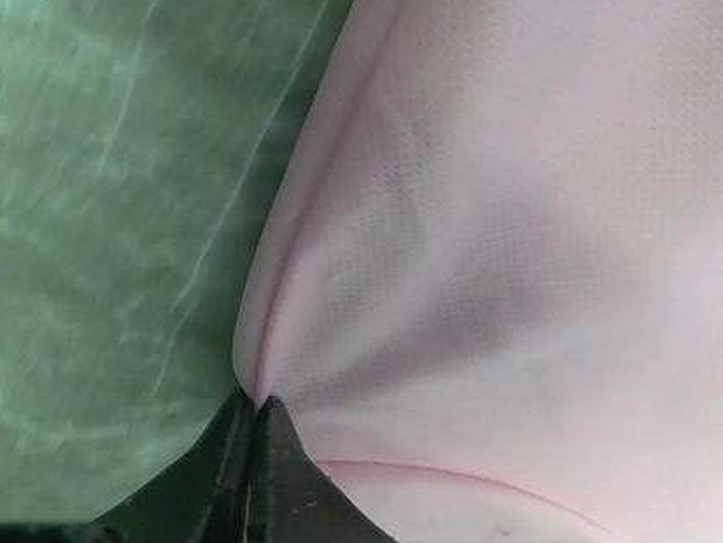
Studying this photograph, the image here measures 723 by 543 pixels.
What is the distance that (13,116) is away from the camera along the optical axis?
105 millimetres

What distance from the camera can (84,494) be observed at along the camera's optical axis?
0.164 meters

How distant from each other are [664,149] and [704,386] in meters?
0.065

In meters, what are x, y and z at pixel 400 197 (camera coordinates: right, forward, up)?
(0.006, 0.124, 0.013)

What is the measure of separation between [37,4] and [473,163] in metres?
0.073

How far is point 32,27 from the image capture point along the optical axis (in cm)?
9.8

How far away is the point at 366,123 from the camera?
0.117m

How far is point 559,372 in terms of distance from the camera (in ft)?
0.503

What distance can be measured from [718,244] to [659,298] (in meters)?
0.015

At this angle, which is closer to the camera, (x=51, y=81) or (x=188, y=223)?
(x=51, y=81)

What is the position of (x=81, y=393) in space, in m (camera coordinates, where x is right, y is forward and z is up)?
(-0.061, 0.142, -0.026)

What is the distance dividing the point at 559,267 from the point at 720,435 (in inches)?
2.97

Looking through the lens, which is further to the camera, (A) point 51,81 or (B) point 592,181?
(B) point 592,181

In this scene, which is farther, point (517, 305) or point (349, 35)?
point (517, 305)

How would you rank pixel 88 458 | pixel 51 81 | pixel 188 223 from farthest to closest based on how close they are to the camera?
1. pixel 88 458
2. pixel 188 223
3. pixel 51 81

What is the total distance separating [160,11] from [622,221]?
90 mm

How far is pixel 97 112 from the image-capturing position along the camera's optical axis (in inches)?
4.24

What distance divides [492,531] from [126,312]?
0.361 feet

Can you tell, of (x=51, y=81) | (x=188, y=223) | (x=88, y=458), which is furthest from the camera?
(x=88, y=458)

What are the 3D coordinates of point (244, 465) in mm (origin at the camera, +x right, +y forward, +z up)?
(-18, 101, -29)

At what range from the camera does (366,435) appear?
155 mm

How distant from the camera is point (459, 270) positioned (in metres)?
0.134

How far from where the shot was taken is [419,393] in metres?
0.150
